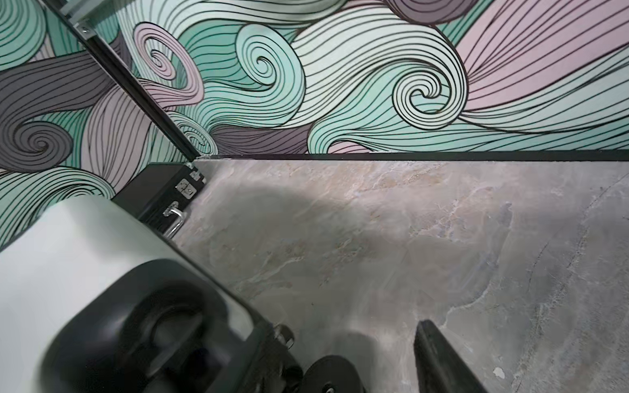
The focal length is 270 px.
### the depth at the surface at (58, 170)?
66.9 centimetres

### How far does the surface at (547, 295) lie from the point of view of this shot?
24.9 centimetres

### What is the depth value of the surface at (427, 144)?
43.4 centimetres

### In three-dimensional space, how far apart are the surface at (386, 372) and the surface at (425, 159)?
30.3 centimetres

### Which is more close to camera, the surface at (386, 372) or the surface at (425, 159)?
the surface at (386, 372)

### What's the depth of the surface at (310, 83) in this frame?
47.0 centimetres

### What's the depth to the surface at (364, 232)?
38.6 centimetres

### What's the length of the vector from the surface at (547, 295) to the surface at (427, 144)?
25.4 centimetres

